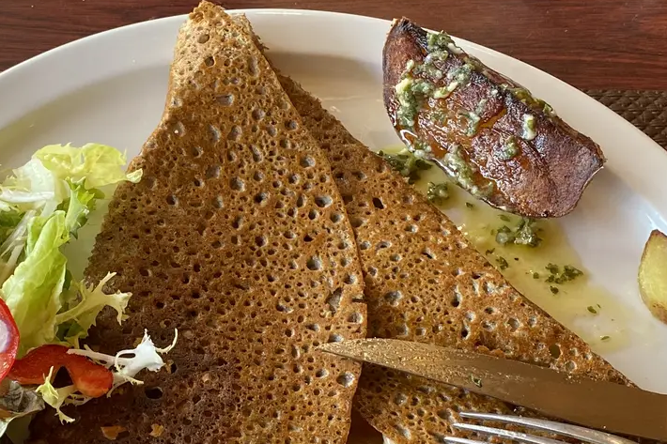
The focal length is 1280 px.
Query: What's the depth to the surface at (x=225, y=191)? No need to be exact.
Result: 37 centimetres
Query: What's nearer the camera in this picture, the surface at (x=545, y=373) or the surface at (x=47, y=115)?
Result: The surface at (x=545, y=373)
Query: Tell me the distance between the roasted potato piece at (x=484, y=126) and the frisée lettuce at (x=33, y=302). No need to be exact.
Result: 14 centimetres
